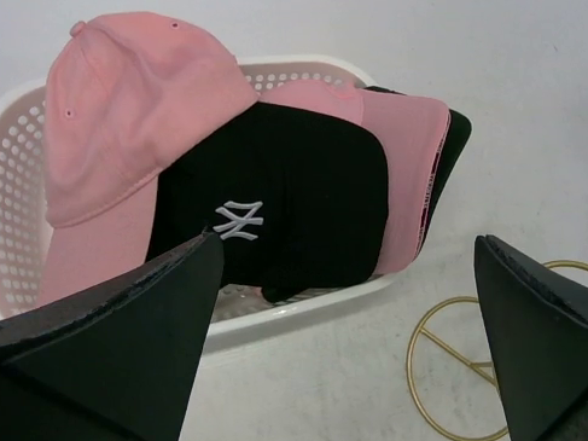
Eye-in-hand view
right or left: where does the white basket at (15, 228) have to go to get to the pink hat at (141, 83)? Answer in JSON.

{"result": "right"}

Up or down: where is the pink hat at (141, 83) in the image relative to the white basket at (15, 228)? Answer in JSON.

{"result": "up"}

